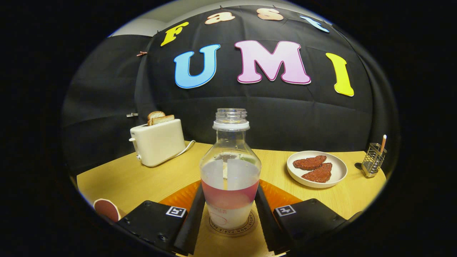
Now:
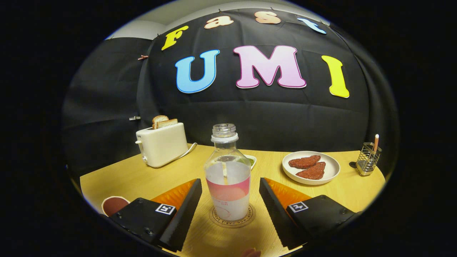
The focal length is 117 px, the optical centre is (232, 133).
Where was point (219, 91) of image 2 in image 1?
[219, 86]
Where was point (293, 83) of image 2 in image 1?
[297, 79]
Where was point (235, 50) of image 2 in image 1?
[236, 44]
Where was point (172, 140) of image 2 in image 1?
[168, 137]
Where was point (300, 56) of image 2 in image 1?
[304, 52]
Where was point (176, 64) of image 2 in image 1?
[175, 59]
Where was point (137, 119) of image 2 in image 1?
[134, 116]
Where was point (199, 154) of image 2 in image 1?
[197, 152]
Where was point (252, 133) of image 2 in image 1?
[254, 131]
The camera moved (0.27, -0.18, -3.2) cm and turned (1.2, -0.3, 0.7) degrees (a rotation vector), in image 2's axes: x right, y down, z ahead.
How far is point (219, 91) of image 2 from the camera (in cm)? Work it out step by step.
In image 1: (219, 86)
Lens distortion: too large to triangulate
Depth by eye ≈ 55.3 cm
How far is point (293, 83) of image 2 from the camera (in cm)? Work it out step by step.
In image 1: (297, 79)
Lens distortion: too large to triangulate
Depth by eye ≈ 43.1 cm
